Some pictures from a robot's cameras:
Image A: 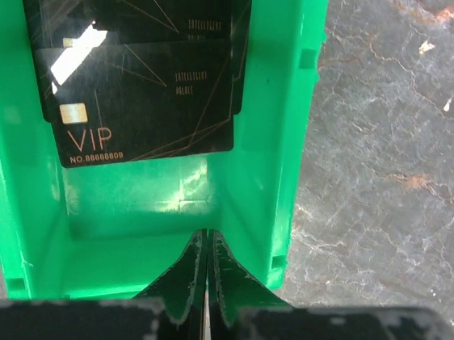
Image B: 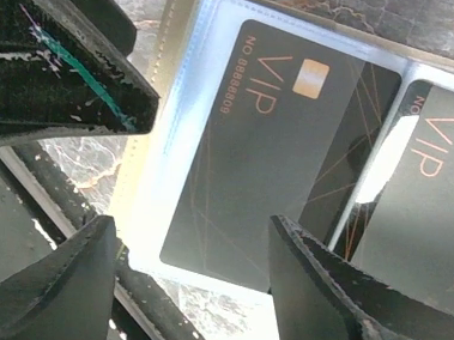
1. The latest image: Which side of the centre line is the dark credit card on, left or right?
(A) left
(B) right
(B)
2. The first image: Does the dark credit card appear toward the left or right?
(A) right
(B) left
(B)
